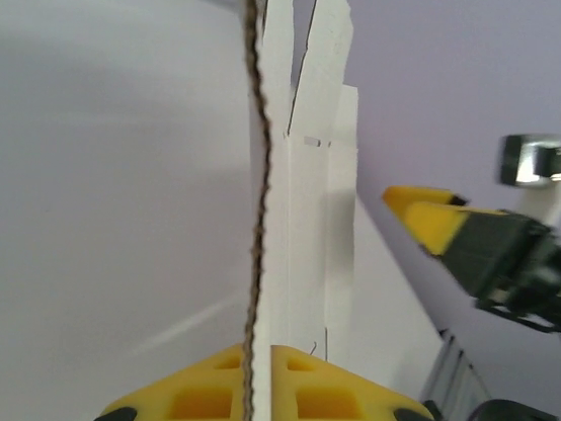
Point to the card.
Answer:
[298, 228]

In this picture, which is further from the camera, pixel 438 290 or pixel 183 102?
pixel 438 290

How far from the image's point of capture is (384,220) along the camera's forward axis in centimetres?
74.9

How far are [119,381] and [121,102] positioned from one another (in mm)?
279

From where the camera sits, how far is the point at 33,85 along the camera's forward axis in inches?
13.58

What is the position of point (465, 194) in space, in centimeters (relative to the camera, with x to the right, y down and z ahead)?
(30.4, -2.6, 66.6)

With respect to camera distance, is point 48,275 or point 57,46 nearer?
point 48,275

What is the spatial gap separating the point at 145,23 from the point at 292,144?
1.374ft

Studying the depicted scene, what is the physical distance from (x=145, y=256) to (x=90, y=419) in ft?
0.440

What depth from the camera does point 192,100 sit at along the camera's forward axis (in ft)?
1.675

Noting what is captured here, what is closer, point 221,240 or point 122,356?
point 122,356

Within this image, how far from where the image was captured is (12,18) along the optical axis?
365 mm

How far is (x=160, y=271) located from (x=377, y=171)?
49.8 centimetres

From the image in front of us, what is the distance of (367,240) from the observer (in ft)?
2.199

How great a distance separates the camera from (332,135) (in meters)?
0.277

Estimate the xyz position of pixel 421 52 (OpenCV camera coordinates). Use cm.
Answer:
(23.2, -26.1, 66.5)

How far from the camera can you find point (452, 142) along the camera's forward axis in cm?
66.3

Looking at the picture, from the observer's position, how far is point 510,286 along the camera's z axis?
272mm
